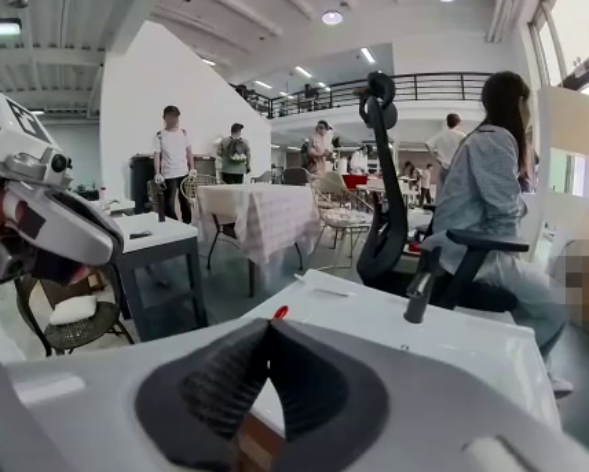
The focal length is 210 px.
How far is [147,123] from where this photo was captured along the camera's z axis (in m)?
2.27

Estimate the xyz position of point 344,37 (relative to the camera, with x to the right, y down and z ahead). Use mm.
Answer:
(1560, -5396, 4291)

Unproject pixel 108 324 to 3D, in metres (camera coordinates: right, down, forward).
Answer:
(-0.907, 0.466, 0.767)

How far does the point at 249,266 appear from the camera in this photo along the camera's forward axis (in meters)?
1.27

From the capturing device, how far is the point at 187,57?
8.431ft

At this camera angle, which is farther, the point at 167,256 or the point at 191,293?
the point at 191,293

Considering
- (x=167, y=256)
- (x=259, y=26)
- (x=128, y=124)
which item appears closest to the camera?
(x=167, y=256)

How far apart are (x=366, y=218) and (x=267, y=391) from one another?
3.866 ft

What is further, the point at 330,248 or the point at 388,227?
the point at 330,248

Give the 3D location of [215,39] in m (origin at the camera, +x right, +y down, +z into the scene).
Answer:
(-2.323, -6.135, 4.565)

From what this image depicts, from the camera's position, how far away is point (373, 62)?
15.281 feet

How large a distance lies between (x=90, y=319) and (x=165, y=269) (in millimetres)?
572

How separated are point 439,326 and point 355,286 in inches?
9.15

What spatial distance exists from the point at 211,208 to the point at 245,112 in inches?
152.37

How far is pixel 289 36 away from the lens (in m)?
4.78

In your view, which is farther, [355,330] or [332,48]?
[332,48]

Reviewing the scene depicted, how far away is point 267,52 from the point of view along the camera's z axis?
5.21m

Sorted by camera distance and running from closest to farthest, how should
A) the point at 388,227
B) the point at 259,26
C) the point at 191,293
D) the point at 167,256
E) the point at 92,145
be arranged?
the point at 388,227, the point at 167,256, the point at 191,293, the point at 92,145, the point at 259,26

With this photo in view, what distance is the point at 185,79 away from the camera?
2.65 metres

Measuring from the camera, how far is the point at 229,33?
14.613 feet

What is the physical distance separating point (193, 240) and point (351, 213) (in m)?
1.03

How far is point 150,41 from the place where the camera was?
6.115ft

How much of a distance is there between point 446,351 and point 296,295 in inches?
14.03
